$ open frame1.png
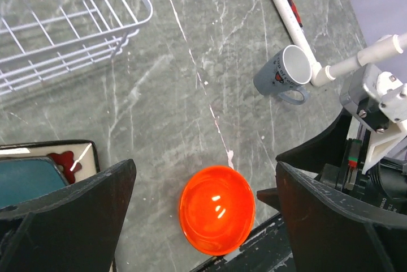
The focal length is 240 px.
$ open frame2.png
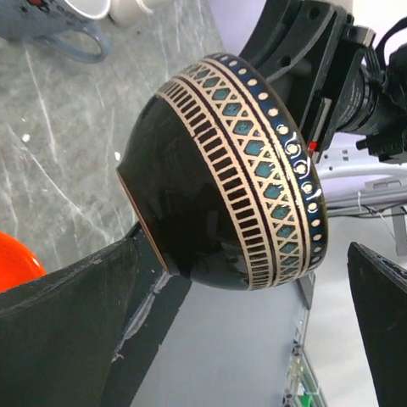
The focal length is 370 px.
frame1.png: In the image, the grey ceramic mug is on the right.
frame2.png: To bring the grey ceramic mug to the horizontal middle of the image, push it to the right.
